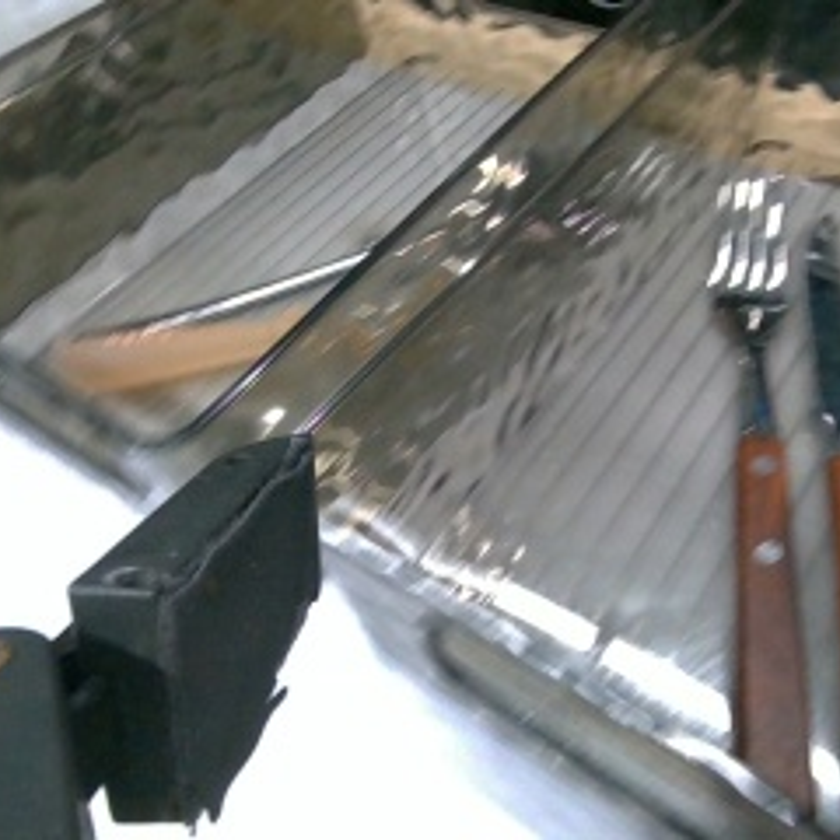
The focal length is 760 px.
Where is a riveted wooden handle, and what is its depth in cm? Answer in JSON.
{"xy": [771, 729], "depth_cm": 16.5}
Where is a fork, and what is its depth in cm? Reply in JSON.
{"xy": [754, 260], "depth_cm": 27.2}
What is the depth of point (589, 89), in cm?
22.4
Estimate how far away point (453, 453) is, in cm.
20.4
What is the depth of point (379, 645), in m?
0.190
